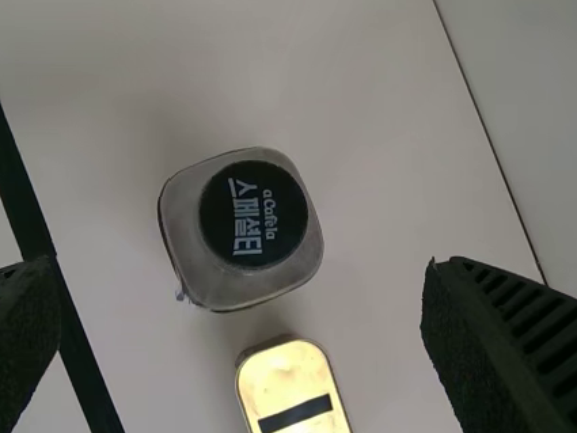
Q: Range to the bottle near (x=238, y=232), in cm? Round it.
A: Approximately 18 cm.
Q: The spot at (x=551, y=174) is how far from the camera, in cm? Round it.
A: Approximately 35 cm.
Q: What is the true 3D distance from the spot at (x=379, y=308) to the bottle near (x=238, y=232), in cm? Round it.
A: Approximately 20 cm.
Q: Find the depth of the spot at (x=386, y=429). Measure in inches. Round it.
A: Approximately 14 in.
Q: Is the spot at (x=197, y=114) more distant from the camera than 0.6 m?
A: No.
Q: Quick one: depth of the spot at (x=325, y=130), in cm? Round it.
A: Approximately 37 cm.
